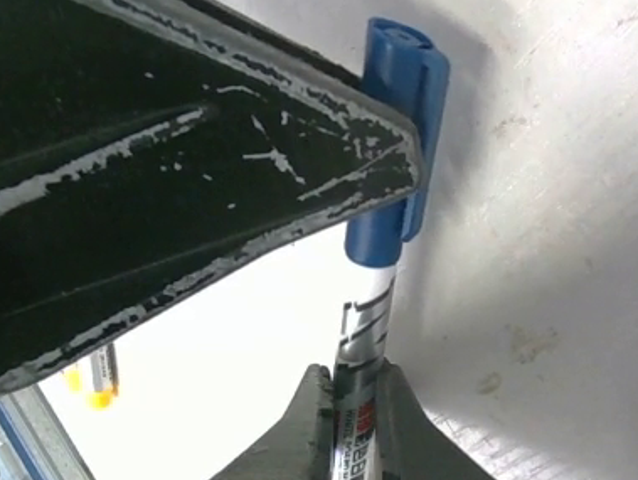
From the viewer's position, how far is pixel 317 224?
10.6cm

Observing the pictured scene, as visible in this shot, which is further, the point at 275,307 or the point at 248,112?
the point at 275,307

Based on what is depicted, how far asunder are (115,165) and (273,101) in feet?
0.077

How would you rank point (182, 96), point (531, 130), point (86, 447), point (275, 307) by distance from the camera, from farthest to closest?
1. point (86, 447)
2. point (275, 307)
3. point (531, 130)
4. point (182, 96)

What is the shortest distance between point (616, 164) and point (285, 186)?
5.5 cm

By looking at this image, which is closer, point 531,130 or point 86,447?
point 531,130

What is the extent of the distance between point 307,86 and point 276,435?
0.052m

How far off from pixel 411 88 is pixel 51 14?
0.052 meters

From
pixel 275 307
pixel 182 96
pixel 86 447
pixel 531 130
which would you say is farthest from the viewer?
pixel 86 447

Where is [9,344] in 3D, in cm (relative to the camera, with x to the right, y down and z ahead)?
(-4.3, 1.5, 9.2)

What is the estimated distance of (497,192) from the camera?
0.121 meters

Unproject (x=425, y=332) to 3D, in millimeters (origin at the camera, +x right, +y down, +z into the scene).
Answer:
(23, 20, 140)

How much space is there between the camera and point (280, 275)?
0.543 ft

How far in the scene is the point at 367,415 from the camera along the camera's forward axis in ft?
0.445

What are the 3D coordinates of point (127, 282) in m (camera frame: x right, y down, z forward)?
(-0.028, 0.006, 0.099)

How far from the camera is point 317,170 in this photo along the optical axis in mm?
102

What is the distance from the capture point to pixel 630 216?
106 mm

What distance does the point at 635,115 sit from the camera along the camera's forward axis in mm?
103

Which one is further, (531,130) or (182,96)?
(531,130)

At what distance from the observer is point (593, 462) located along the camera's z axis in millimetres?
119

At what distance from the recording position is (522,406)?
127mm
